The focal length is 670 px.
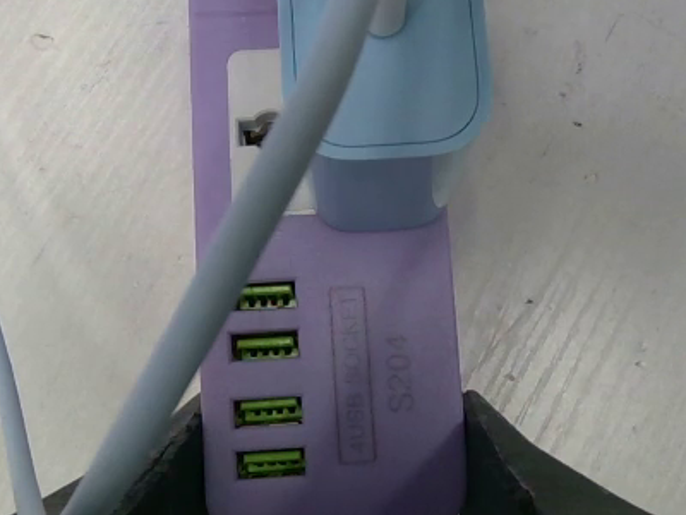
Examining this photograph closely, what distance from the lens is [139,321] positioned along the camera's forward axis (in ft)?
0.51

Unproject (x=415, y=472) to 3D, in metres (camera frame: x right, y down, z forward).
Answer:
(0.013, 0.039, 0.120)

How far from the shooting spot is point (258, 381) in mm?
122

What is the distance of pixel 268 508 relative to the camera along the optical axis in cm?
11.9

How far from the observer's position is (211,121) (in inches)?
5.15

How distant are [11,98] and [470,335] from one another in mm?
122

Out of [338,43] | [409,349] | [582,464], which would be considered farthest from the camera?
[582,464]

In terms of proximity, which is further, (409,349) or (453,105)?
(409,349)

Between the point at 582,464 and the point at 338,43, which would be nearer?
the point at 338,43

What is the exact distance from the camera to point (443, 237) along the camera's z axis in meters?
0.13

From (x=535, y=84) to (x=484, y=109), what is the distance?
0.09 metres

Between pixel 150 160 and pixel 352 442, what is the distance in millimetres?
84

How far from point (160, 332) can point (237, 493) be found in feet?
0.16

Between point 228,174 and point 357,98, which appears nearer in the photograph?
point 357,98

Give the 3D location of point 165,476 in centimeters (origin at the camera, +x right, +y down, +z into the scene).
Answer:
(-2.7, 3.3, 10.0)

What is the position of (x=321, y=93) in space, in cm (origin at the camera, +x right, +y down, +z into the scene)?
(-0.2, -2.0, 8.2)

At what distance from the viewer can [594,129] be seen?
16.4cm

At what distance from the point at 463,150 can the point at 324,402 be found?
0.184 feet

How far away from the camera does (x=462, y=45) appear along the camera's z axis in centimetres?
8.8

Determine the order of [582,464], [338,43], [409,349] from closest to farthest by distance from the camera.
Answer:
1. [338,43]
2. [409,349]
3. [582,464]

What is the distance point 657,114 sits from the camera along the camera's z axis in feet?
0.54

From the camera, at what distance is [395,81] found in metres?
0.09

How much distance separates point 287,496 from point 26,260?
0.278ft
